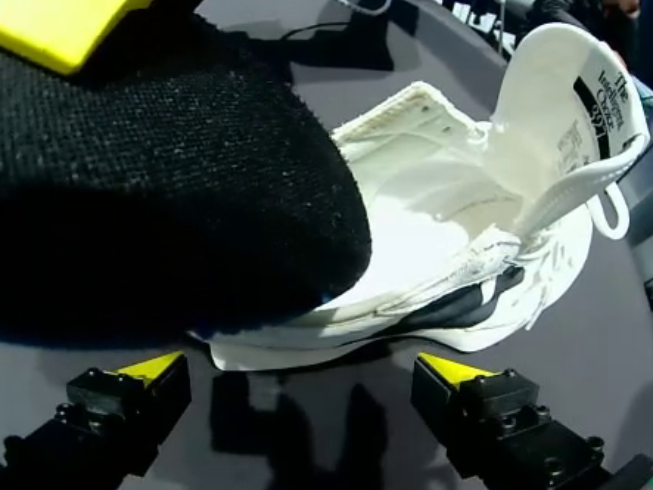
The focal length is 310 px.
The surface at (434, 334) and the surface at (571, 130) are 0.14 m apart.
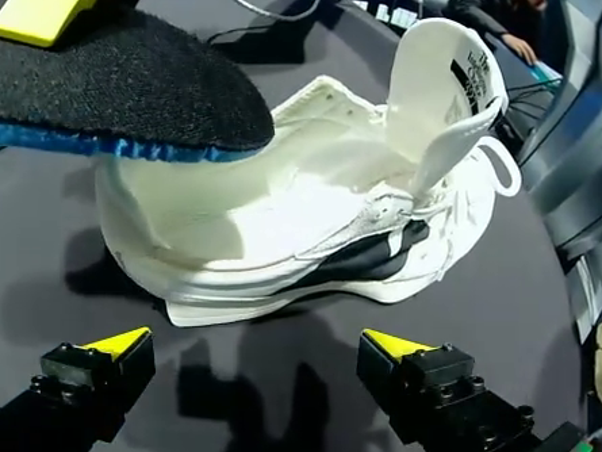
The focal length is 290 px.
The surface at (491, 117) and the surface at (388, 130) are 0.09 m apart.
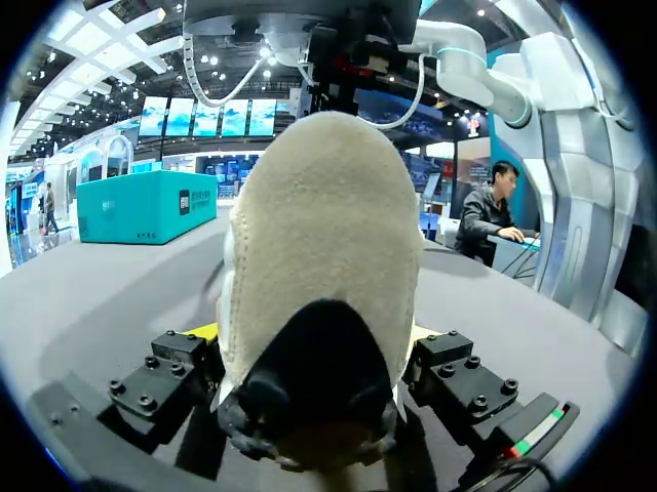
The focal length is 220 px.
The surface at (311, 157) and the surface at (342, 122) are 0.02 m apart.
